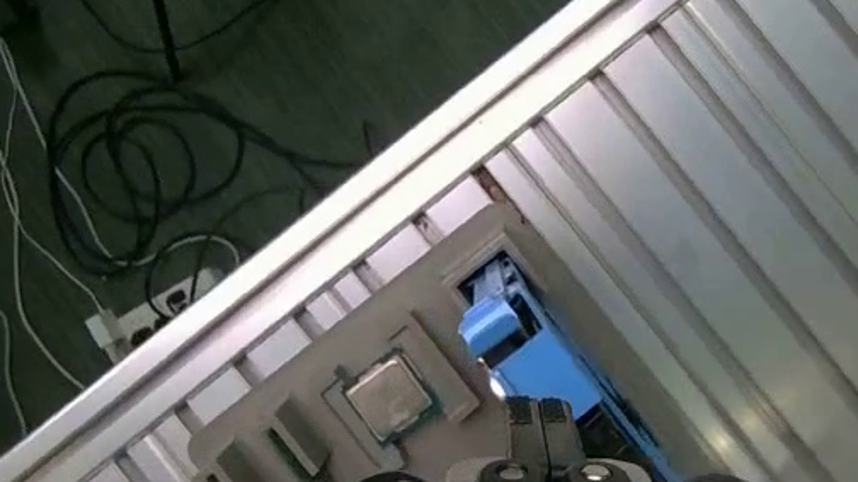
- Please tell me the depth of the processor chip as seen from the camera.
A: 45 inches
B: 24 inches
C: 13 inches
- C: 13 inches
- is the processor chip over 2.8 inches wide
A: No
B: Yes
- A: No
